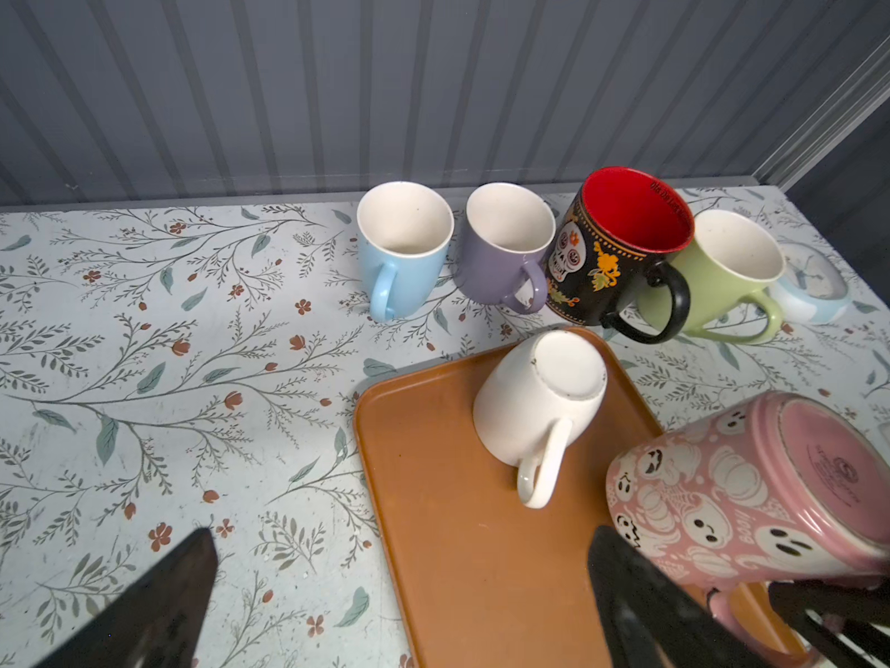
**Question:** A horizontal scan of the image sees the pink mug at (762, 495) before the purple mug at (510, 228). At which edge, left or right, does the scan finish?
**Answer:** left

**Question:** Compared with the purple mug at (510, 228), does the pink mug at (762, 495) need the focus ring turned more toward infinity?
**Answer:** no

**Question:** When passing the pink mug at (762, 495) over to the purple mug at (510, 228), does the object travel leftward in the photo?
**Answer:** yes

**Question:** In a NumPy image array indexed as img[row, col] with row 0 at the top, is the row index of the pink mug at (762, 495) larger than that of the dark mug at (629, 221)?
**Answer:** yes

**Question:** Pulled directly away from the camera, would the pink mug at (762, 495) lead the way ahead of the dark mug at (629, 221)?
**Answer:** no

